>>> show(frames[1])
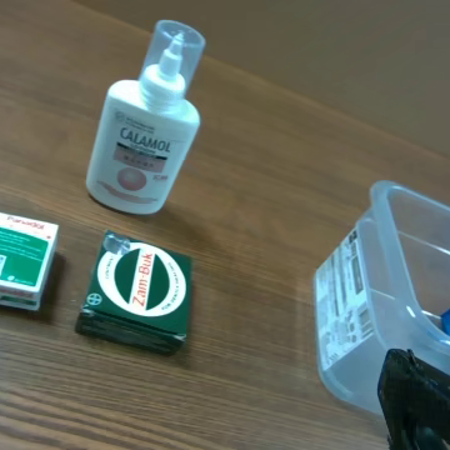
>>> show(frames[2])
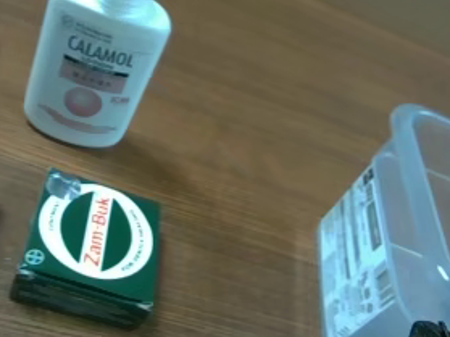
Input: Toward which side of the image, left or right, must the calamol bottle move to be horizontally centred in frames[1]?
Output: right
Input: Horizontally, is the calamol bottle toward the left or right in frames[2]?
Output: left
